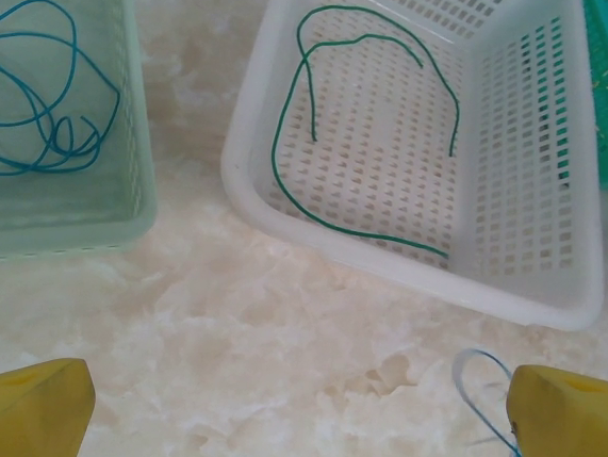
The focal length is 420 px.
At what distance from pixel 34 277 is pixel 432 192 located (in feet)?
1.041

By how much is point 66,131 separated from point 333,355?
24.5 centimetres

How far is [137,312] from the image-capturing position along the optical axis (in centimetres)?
26.9

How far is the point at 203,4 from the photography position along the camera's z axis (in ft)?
1.180

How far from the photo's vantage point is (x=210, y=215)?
0.306m

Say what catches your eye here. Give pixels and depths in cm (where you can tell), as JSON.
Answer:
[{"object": "pale green basket", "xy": [140, 200], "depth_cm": 22.1}, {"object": "green cable", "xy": [313, 118]}, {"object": "white basket", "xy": [251, 174]}]

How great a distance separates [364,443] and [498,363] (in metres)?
0.144

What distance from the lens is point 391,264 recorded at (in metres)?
0.223

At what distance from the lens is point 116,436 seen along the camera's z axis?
0.245 metres

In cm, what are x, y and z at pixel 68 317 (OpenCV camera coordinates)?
(-14.5, 5.5, 25.4)

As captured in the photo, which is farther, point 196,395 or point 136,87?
point 196,395

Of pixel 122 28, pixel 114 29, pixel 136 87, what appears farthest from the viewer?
pixel 114 29

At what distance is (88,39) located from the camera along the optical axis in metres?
0.308

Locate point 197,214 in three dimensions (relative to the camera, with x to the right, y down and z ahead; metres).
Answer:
(-0.077, -0.010, 0.303)

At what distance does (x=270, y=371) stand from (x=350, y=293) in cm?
8.6

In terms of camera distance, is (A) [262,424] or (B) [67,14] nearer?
(A) [262,424]

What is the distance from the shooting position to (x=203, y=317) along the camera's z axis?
0.283 metres

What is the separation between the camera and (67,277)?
0.260 m
